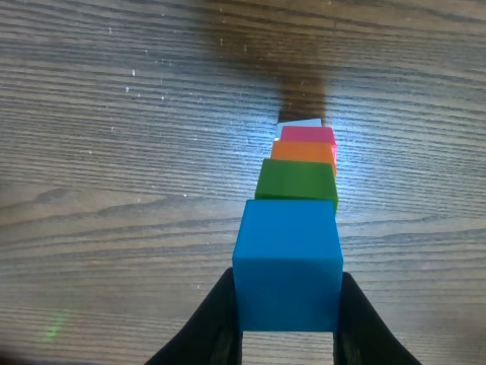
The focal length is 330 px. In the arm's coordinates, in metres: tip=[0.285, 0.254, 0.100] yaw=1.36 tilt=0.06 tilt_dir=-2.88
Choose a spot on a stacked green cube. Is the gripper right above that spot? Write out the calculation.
Stacked green cube: pixel (297, 181)
Going straight down, the gripper lands at: (288, 287)
Gap right in the image ~ 0.002 m
Gap up in the image ~ 0.025 m
Image right, in the arm's axes = (cos(yaw), sin(yaw)) = (cos(1.36), sin(1.36)) = (0.209, 0.978)
Image up, in the arm's axes = (-sin(yaw), cos(yaw)) = (-0.978, 0.209)
Move = gap right * image right + gap up * image up = 0.002 * (0.209, 0.978) + 0.025 * (-0.978, 0.209) = (-0.024, 0.007) m
New position = tip + move = (0.285, 0.254) + (-0.024, 0.007) = (0.261, 0.261) m
Length of the move = sqrt((-0.024)**2 + 0.007**2) = 0.025 m
Lined up (within 0.02 m)? 0.025 >= 0.02, so no
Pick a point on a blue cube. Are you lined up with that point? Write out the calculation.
Blue cube: pixel (289, 258)
Going straight down, the gripper lands at: (288, 287)
Gap right in the image ~ 0.000 m
Gap up in the image ~ 0.023 m
Image right, in the arm's axes = (cos(yaw), sin(yaw)) = (cos(1.36), sin(1.36)) = (0.209, 0.978)
Image up, in the arm's axes = (-sin(yaw), cos(yaw)) = (-0.978, 0.209)
Move = gap right * image right + gap up * image up = 0.000 * (0.209, 0.978) + 0.023 * (-0.978, 0.209) = (-0.022, 0.005) m
New position = tip + move = (0.285, 0.254) + (-0.022, 0.005) = (0.263, 0.259) m
Length of the move = sqrt((-0.022)**2 + 0.005**2) = 0.023 m
Lined up (within 0.02 m)? 0.023 >= 0.02, so no
